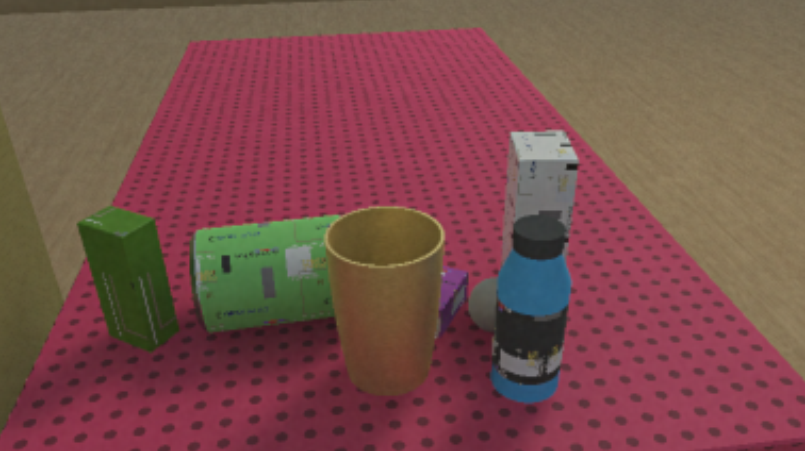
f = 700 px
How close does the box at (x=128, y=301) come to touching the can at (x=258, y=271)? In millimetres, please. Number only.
18
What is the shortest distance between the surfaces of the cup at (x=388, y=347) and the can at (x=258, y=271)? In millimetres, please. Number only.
11
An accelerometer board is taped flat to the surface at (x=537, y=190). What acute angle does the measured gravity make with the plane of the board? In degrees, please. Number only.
0
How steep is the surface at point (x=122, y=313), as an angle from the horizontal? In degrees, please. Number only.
90
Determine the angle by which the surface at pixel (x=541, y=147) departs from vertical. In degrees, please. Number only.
90
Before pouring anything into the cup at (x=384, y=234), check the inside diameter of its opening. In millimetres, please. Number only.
68
